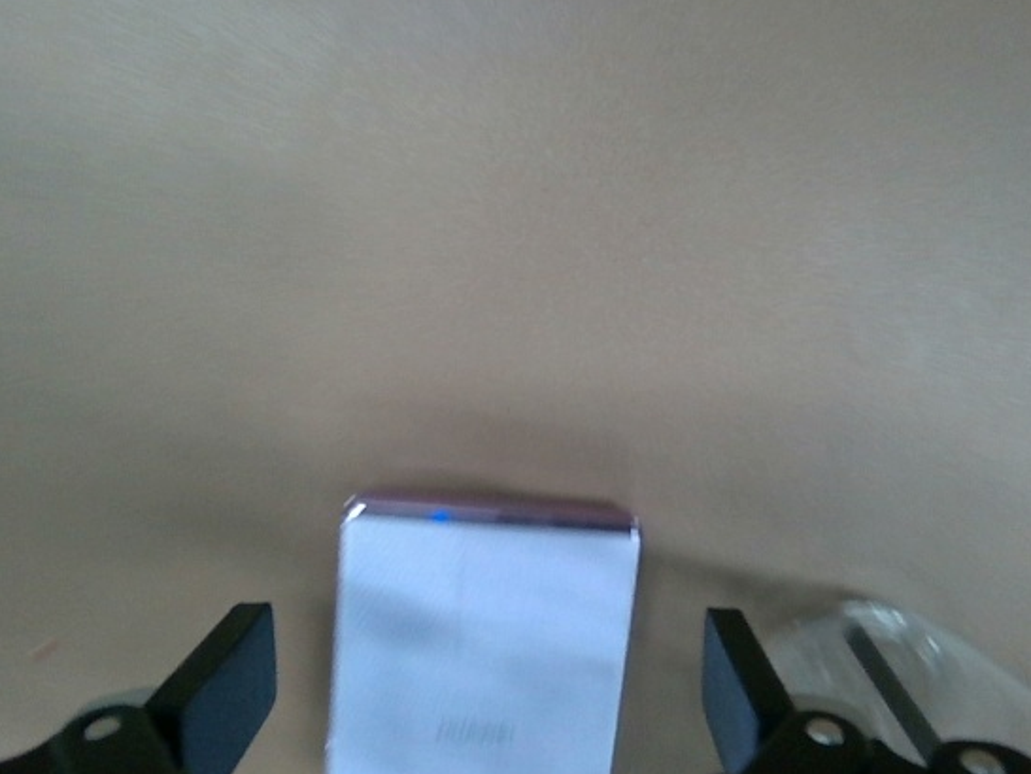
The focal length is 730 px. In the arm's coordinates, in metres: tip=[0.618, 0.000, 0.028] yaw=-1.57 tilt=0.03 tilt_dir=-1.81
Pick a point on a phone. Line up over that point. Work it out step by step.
Phone: at (484, 616)
Where the gripper would land: (498, 591)
Offset right in the picture ~ -0.004 m
Offset up in the picture ~ -0.006 m
Picture right, in the arm's axes = (cos(yaw), sin(yaw)) = (cos(-1.57), sin(-1.57)) = (0.001, -1.000)
Picture up, in the arm's axes = (-sin(yaw), cos(yaw)) = (1.000, 0.001)
Move = offset right * picture right + offset up * picture up = -0.004 * (0.001, -1.000) + (-0.006) * (1.000, 0.001) = (-0.006, 0.004) m
New position = tip + move = (0.618, 0.000) + (-0.006, 0.004) = (0.612, 0.004) m
Distance to move = sqrt((-0.006)**2 + 0.004**2) = 0.007 m
Lined up already (within 0.02 m)? 0.007 < 0.02, so yes
